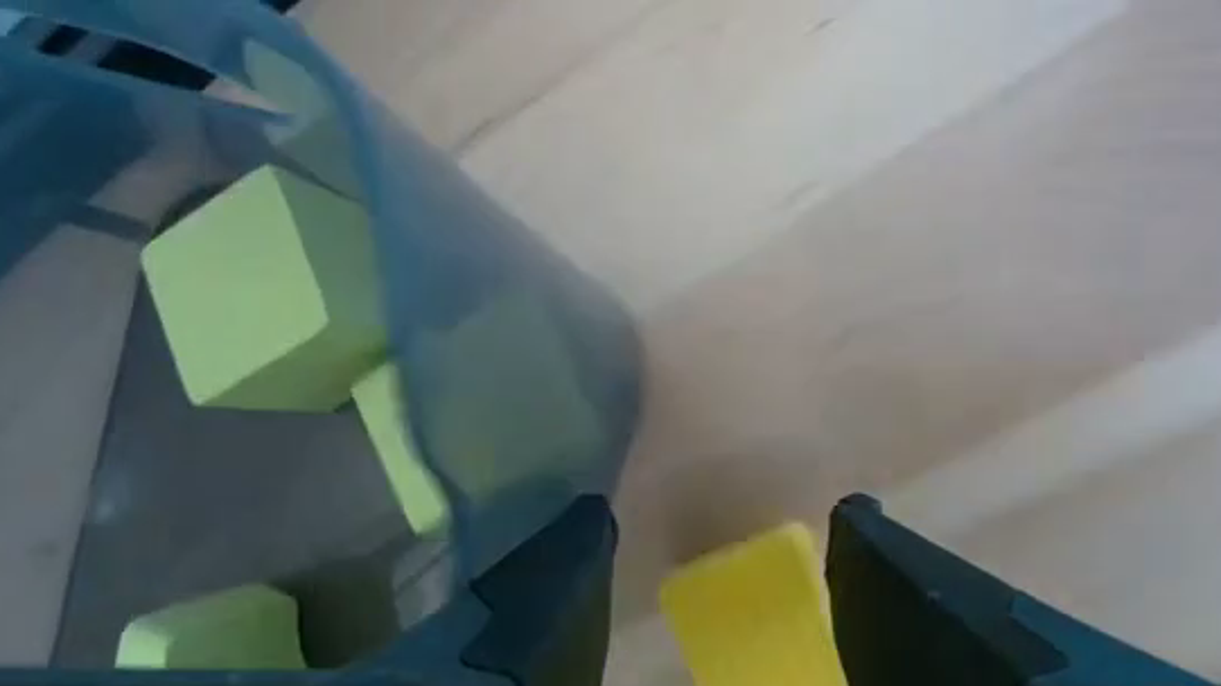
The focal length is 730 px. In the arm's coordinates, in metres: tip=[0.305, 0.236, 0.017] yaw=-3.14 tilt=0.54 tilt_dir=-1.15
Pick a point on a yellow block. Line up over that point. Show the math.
Yellow block: at (770, 675)
Where the gripper would land: (730, 536)
Error right in the image ~ 0.008 m
Error up in the image ~ -0.020 m
Image right, in the arm's axes = (cos(yaw), sin(yaw)) = (cos(-3.14), sin(-3.14)) = (-1.000, -0.002)
Image up, in the arm's axes = (-sin(yaw), cos(yaw)) = (0.002, -1.000)
Move = error right * image right + error up * image up = 0.008 * (-1.000, -0.002) + (-0.020) * (0.002, -1.000) = (-0.008, 0.020) m
New position = tip + move = (0.305, 0.236) + (-0.008, 0.020) = (0.297, 0.256) m
Distance to move = sqrt((-0.008)**2 + 0.020**2) = 0.022 m
Lined up before moving (within 0.02 m)? 0.022 >= 0.02, so no
